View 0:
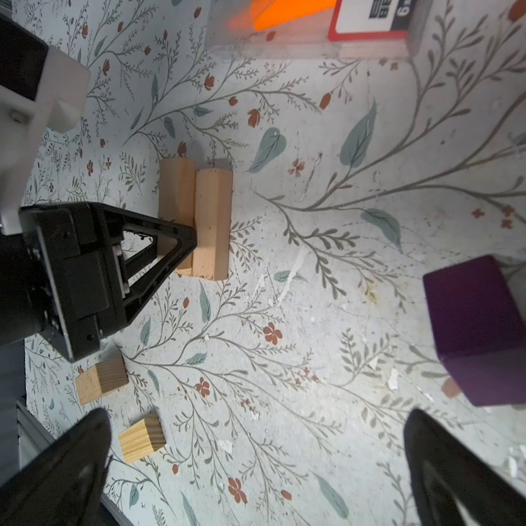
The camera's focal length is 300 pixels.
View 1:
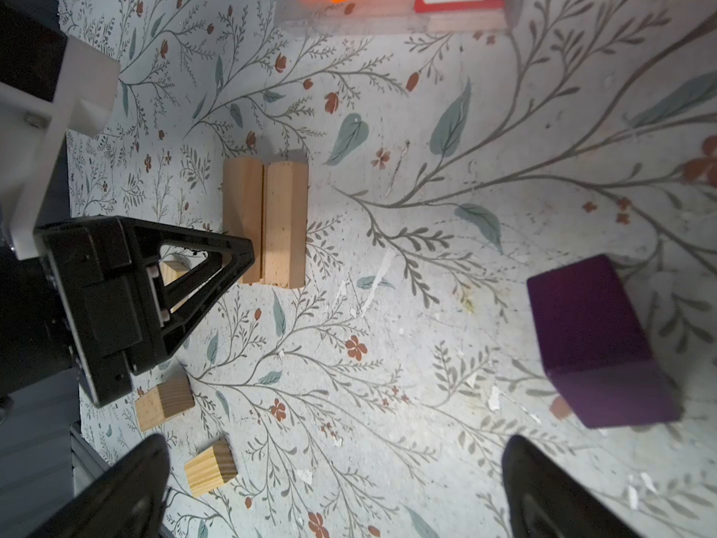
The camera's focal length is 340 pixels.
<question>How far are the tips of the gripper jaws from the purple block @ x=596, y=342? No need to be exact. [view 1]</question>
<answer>About 9 cm.</answer>
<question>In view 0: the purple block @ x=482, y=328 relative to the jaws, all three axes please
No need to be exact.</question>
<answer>8 cm right; 2 cm up; 2 cm forward.</answer>
